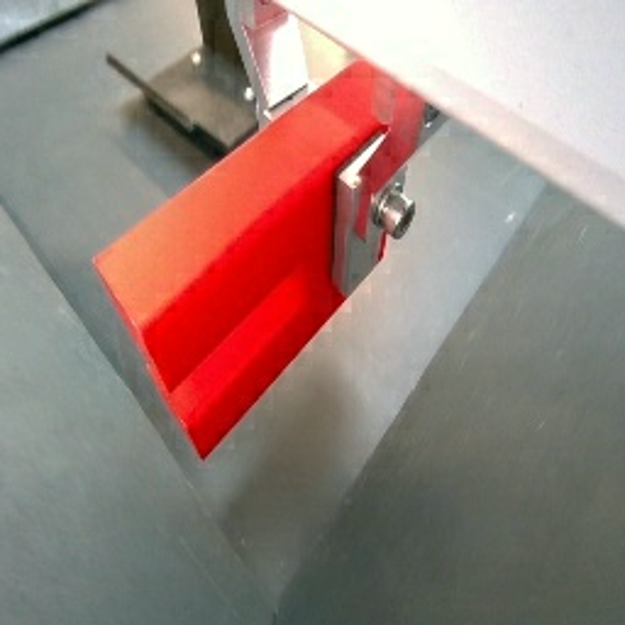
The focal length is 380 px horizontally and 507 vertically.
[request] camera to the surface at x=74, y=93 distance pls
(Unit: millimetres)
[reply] 367
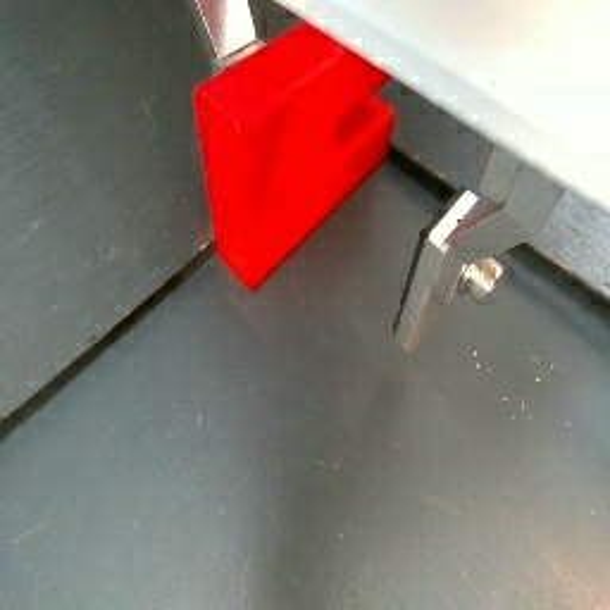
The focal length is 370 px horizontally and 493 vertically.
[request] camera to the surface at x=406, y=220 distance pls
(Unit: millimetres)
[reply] 189
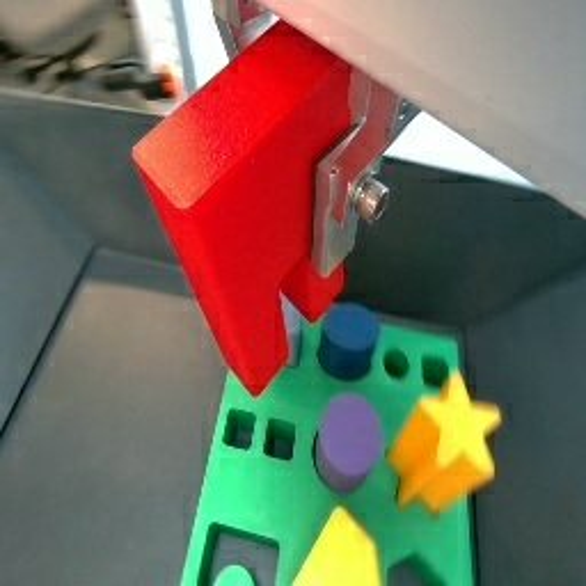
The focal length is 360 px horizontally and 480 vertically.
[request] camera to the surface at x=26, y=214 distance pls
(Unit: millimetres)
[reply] 441
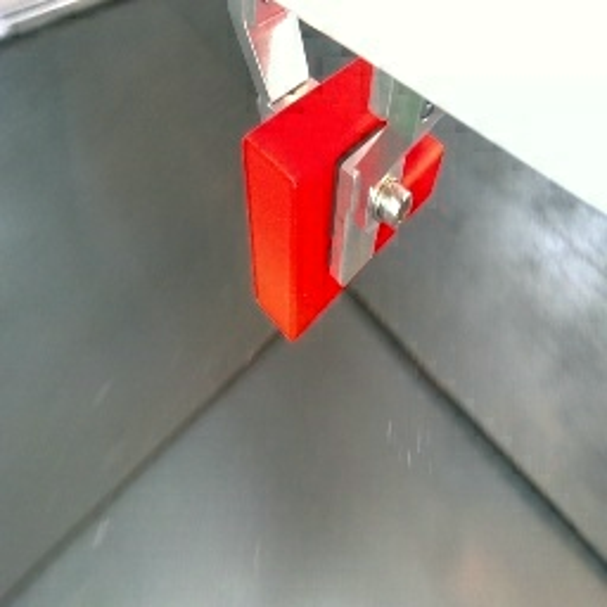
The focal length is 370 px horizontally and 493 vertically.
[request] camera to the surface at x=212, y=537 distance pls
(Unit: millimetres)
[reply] 256
